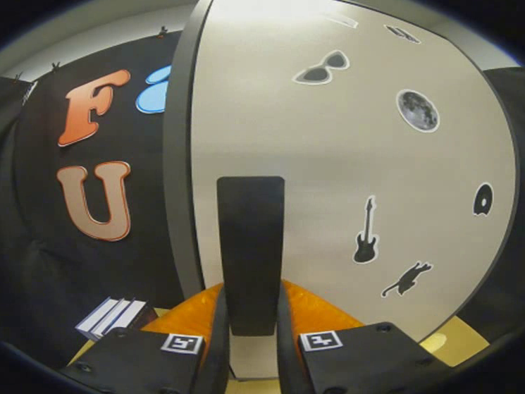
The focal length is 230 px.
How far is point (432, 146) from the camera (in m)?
0.138
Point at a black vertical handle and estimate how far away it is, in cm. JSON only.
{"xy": [250, 194], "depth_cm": 10.7}
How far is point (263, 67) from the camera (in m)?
0.126
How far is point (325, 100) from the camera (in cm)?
13.2
